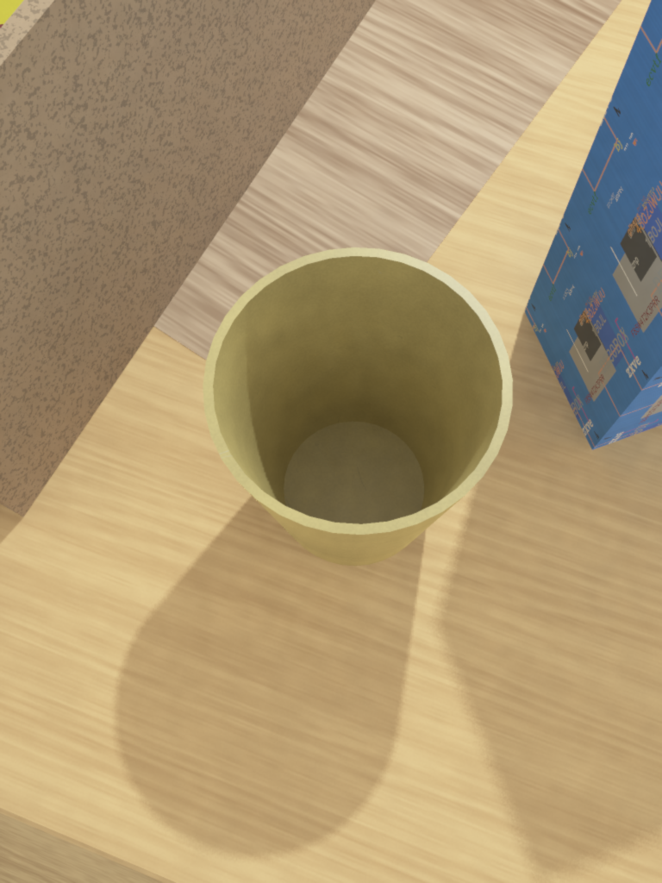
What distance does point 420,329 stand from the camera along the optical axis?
0.301 m

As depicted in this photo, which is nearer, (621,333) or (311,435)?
(621,333)

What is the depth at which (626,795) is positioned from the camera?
33.1cm

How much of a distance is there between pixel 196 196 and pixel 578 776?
275 mm

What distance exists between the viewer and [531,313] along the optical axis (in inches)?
15.29

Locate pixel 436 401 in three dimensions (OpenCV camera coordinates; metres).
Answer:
(0.038, -0.015, 0.326)

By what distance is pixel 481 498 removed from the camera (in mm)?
369

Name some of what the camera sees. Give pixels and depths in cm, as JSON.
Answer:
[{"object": "cup", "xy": [357, 398], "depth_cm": 35.8}]

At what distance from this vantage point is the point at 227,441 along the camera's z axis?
0.267 metres

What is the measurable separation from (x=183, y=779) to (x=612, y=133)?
0.269 metres

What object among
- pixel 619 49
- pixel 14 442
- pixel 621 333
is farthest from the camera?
pixel 619 49

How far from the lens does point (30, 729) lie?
1.121 ft

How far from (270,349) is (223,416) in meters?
0.040

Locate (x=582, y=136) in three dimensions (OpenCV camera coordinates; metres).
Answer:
(0.120, -0.145, 0.426)

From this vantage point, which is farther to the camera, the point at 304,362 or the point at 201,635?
the point at 201,635

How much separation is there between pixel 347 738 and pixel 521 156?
0.901ft

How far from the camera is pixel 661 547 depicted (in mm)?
361

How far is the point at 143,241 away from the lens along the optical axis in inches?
13.79
